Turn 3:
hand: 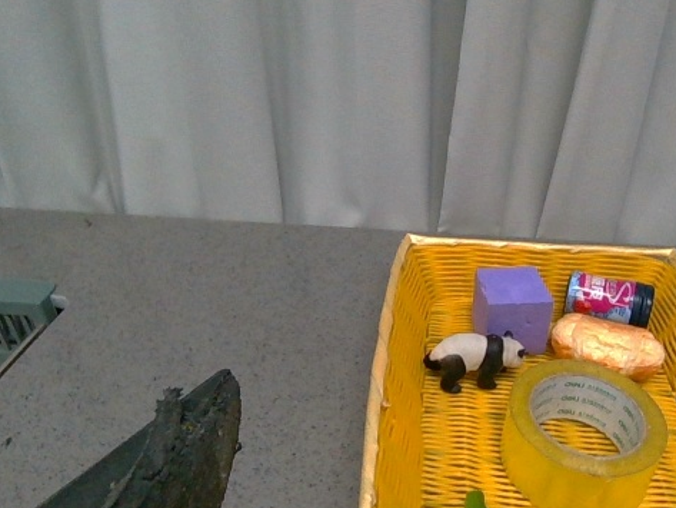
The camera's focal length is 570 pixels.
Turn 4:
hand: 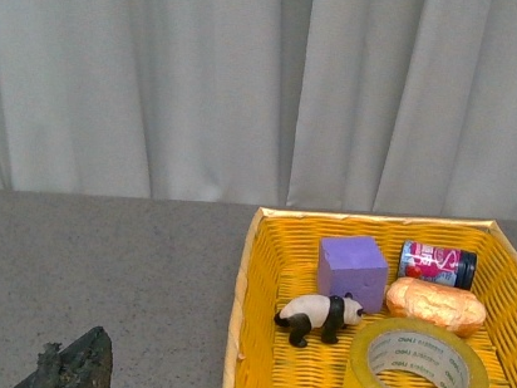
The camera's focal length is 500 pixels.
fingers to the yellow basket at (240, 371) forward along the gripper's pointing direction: 20.8 cm.
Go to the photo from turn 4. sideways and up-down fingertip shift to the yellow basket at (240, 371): Left 3.2 cm, down 20.2 cm.
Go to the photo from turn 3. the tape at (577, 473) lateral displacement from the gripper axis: Right 9.1 cm.
